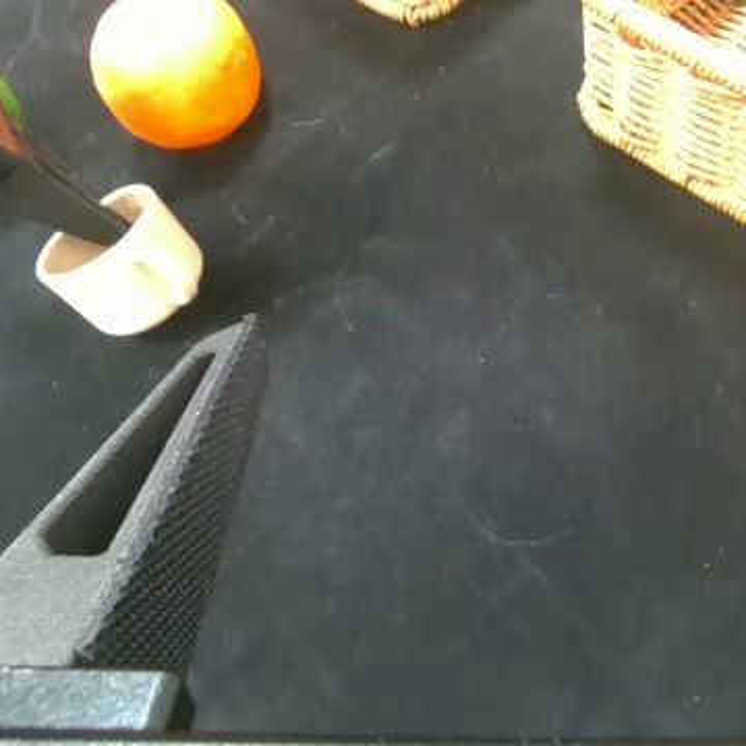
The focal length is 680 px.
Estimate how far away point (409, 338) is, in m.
0.273
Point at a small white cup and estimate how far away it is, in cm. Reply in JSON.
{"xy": [129, 280], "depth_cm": 26.4}
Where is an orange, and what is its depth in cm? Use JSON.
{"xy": [177, 69], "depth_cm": 29.1}
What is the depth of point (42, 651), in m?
0.069
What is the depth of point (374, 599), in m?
0.241
